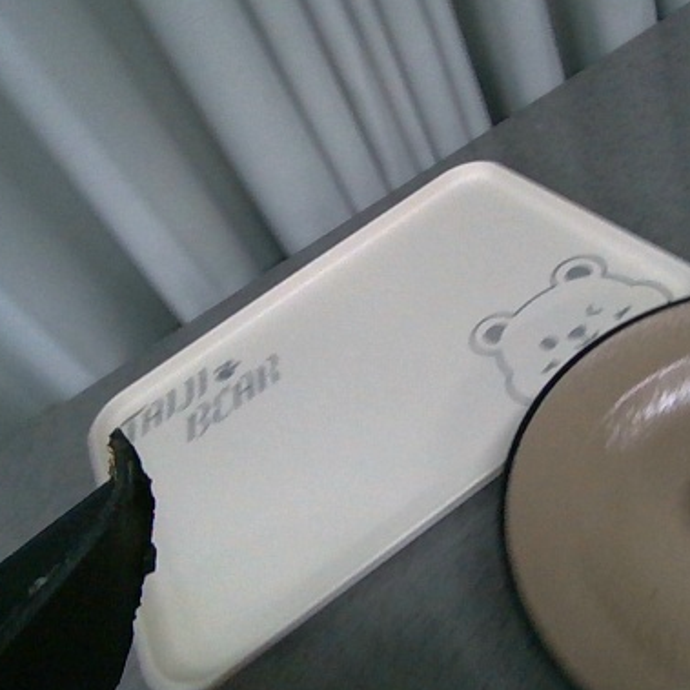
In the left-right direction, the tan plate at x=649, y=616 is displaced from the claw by 9.8 centimetres right.
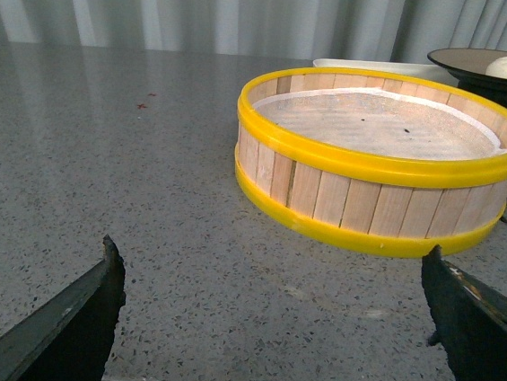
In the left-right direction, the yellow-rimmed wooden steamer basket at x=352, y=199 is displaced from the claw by 6.0 centimetres right.
